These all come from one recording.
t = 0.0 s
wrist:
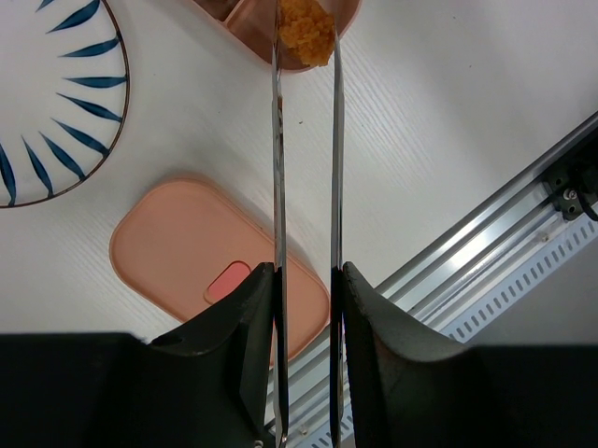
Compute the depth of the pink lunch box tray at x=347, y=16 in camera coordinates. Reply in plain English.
277 mm from the camera.
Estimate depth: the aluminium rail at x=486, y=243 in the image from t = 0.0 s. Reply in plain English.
I'd estimate 402 mm.
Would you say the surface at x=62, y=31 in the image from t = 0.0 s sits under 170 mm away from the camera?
no
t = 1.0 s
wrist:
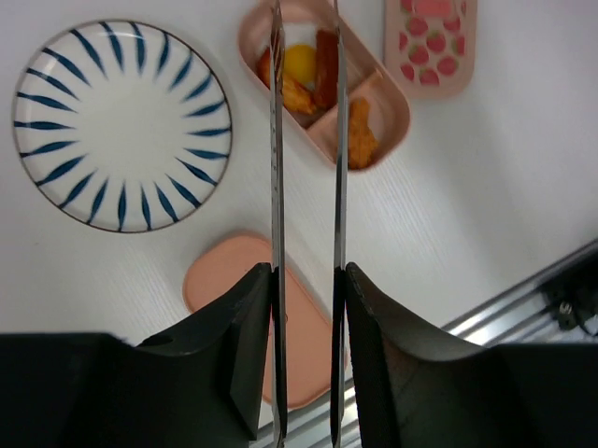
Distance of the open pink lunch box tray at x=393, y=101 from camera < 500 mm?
yes
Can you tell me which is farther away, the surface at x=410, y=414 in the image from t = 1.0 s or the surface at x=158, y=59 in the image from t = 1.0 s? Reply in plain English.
The farther one is the surface at x=158, y=59 in the image from t = 1.0 s.
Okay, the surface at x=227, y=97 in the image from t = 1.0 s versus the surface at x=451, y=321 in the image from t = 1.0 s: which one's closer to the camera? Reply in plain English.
That would be the surface at x=227, y=97 in the image from t = 1.0 s.
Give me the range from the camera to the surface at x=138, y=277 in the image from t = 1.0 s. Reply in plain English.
That's 387 mm.
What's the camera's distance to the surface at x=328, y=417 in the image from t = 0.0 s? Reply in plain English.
Roughly 421 mm.
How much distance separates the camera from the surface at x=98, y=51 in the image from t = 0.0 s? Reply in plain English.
I'd estimate 268 mm.
